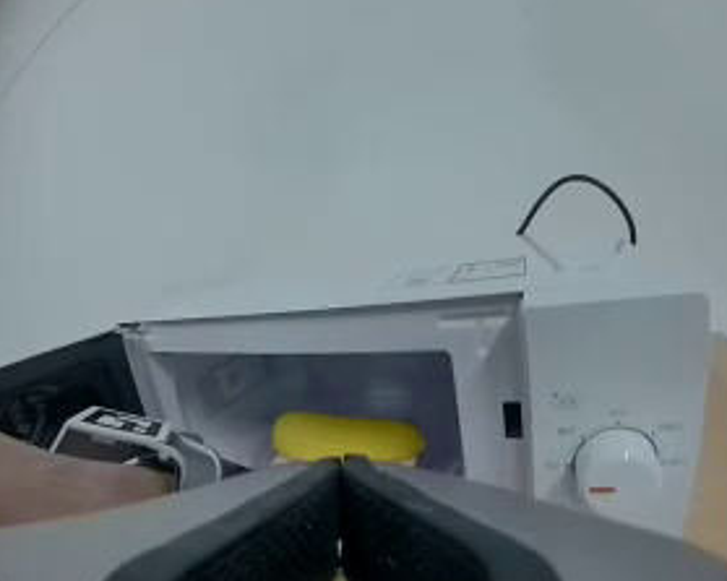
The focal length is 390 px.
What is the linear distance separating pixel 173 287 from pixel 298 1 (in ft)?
2.633

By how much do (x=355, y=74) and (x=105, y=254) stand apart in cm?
98.3

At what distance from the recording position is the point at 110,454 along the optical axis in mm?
208

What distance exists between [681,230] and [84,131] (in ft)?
5.275

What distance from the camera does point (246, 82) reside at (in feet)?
2.625

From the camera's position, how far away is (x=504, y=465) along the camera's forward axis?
20.6 cm

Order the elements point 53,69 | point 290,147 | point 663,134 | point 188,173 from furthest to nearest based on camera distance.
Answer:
point 53,69 → point 188,173 → point 290,147 → point 663,134

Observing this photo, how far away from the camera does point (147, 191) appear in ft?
3.274

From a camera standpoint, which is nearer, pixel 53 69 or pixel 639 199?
pixel 639 199

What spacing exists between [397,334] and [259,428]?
32.5 centimetres

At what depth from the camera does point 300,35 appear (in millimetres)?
725

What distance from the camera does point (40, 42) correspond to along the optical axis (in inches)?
43.75

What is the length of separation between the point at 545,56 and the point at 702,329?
63.5cm

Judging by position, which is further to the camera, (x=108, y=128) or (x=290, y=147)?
(x=108, y=128)

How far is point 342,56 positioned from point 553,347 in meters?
0.748

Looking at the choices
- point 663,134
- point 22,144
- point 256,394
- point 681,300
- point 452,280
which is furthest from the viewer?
point 22,144

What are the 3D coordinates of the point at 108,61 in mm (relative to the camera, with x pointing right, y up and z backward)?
(-794, 703, -965)

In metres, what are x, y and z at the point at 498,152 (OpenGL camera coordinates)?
(0.239, 0.239, -0.644)

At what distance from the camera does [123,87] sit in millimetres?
957

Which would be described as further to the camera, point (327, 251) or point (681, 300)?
point (327, 251)

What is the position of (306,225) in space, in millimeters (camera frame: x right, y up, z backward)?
(-123, 139, -826)

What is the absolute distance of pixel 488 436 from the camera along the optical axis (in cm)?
20.7

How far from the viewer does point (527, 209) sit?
25.53 inches
